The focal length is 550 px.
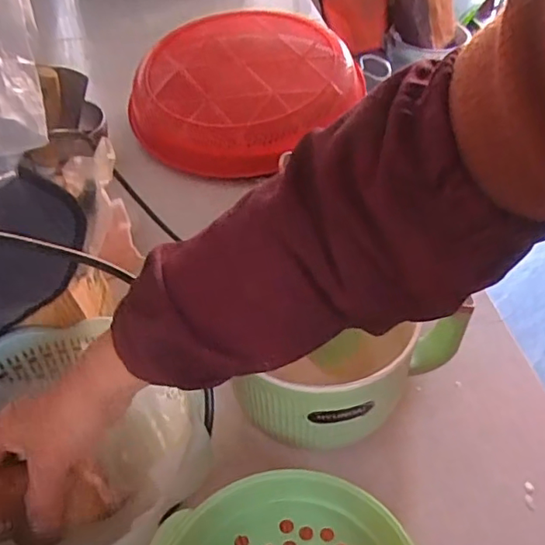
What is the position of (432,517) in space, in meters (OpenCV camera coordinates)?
(0.139, 0.212, 0.451)

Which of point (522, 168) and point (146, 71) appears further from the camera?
point (146, 71)

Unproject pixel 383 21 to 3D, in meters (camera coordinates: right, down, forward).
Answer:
(0.482, -1.046, 2.411)

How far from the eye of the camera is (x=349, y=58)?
0.91 metres

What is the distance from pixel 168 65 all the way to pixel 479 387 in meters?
0.64

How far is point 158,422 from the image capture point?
521 millimetres

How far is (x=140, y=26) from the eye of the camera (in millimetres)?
1224

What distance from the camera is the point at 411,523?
1.469 feet

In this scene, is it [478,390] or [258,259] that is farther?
[478,390]

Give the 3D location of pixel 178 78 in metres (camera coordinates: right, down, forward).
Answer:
(-0.123, -0.261, 0.799)

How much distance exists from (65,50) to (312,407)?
3.540 feet

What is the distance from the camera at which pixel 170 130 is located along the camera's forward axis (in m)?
0.77

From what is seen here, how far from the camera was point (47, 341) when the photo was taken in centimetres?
54.1

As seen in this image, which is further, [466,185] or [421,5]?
[421,5]

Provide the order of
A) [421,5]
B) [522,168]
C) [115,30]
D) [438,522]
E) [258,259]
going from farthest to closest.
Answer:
1. [421,5]
2. [115,30]
3. [438,522]
4. [258,259]
5. [522,168]

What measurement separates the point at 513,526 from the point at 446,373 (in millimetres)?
162

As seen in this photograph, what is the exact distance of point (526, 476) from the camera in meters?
0.47

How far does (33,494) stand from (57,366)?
169 millimetres

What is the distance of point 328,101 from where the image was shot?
0.77 m

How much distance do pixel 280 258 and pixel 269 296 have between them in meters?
0.03

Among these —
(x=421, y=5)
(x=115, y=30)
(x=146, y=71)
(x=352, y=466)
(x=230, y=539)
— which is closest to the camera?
(x=230, y=539)

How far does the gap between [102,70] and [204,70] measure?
0.55 metres

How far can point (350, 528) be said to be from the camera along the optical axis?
1.300 ft
